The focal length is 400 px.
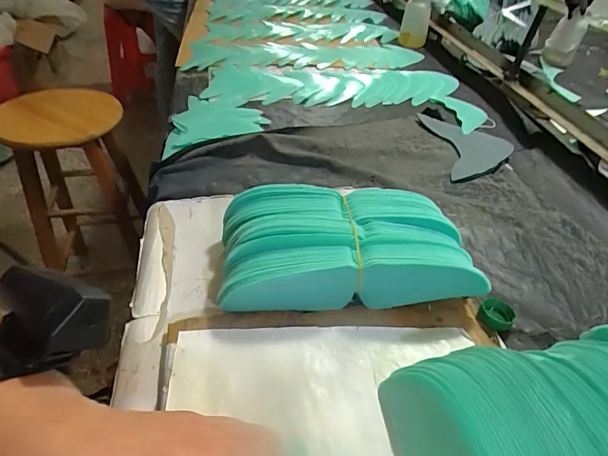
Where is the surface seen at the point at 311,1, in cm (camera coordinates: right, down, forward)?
(2.2, -67.1, 118.9)

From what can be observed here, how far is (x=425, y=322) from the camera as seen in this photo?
380 mm

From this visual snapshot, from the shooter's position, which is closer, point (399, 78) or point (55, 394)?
point (55, 394)

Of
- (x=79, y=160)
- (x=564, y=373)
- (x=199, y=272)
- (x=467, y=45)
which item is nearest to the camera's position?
(x=564, y=373)

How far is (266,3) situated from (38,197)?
31.81 inches

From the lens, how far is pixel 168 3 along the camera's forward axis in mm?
1396

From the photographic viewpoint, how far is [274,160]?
1.838 feet

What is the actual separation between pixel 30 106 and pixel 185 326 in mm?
881

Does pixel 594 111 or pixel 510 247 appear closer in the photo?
pixel 510 247

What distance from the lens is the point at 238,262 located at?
1.177 feet

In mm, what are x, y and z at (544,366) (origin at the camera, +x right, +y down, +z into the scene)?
(176, 101, 294)

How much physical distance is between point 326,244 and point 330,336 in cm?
8.2

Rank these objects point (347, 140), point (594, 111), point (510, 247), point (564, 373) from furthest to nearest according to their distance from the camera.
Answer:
point (594, 111) > point (347, 140) > point (510, 247) > point (564, 373)

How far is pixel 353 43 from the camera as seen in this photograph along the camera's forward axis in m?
0.935

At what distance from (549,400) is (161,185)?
0.458m

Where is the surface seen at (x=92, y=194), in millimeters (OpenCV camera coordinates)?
(-880, -140, 1670)

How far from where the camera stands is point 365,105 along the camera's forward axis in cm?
70.6

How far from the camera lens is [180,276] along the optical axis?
1.350 ft

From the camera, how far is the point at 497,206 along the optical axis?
0.516m

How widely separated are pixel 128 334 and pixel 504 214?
1.468ft

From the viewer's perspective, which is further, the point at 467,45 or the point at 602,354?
the point at 467,45

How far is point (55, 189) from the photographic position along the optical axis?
1153mm

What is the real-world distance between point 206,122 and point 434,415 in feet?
1.656
